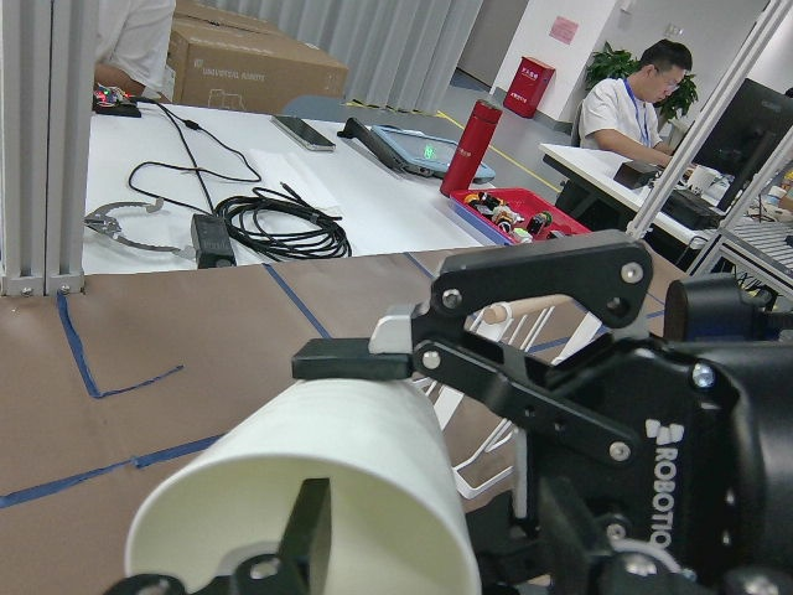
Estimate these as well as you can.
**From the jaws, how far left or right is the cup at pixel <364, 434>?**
Left by 0.021 meters

